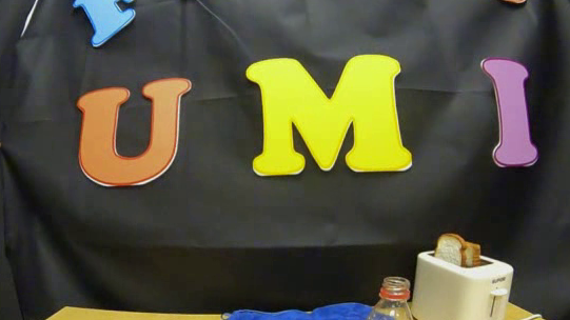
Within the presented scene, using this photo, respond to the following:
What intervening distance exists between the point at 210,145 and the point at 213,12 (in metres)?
0.405

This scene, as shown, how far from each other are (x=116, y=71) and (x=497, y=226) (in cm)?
101.9

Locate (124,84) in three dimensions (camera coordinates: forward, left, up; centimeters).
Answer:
(75.2, 38.3, 22.8)

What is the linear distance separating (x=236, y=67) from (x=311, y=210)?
0.392m

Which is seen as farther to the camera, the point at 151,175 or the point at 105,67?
the point at 105,67

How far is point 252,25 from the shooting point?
2.487 feet

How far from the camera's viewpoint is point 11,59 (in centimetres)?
73.5

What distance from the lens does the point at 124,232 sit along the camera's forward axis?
658 millimetres

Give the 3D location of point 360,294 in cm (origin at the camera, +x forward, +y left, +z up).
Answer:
(65.0, -17.0, -31.3)

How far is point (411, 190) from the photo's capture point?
67.1 centimetres

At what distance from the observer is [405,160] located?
684 mm

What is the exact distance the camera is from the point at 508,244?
658mm

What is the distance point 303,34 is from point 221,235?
0.547 meters

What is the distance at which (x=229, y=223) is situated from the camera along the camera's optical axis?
666 millimetres

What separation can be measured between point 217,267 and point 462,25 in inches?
36.18

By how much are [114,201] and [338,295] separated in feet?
1.795

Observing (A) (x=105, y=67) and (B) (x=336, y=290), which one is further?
(A) (x=105, y=67)

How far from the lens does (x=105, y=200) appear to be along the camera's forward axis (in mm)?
676

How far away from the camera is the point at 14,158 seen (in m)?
0.681

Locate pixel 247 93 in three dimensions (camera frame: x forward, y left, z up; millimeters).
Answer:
(725, 78, 168)

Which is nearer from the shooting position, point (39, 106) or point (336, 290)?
point (336, 290)
